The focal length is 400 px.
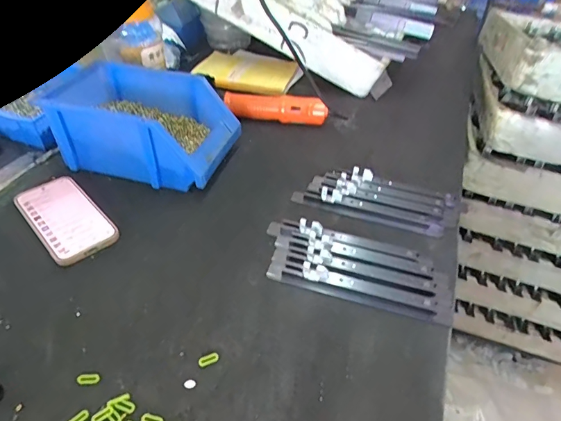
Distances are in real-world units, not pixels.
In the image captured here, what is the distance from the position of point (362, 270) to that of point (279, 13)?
0.512 m

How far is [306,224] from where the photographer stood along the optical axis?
1.658 feet

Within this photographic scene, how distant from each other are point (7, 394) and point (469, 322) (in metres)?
1.012

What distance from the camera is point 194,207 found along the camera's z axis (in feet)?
1.839

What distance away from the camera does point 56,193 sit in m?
0.550

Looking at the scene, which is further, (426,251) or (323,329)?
(426,251)

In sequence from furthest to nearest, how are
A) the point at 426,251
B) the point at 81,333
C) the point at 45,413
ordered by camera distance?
the point at 426,251, the point at 81,333, the point at 45,413

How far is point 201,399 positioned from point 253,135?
1.442 ft

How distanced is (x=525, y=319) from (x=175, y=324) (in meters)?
0.942

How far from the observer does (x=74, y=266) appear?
0.475 metres

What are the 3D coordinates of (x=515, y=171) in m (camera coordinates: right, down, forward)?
(0.465, -0.076, 0.794)

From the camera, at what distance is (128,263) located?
0.477 m

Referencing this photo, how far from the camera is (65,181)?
56.9 cm

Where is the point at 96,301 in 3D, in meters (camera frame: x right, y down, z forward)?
(-0.201, 0.099, 0.438)

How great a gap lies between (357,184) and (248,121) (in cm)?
24.8

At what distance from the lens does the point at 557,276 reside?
916mm

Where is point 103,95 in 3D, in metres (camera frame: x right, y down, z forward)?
(-0.287, -0.186, 0.650)

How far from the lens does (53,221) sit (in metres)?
0.513

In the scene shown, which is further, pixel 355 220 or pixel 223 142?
pixel 223 142

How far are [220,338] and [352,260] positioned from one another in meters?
0.175

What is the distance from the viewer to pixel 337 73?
0.784m

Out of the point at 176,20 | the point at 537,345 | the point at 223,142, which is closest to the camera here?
the point at 223,142

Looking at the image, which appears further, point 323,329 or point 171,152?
point 171,152
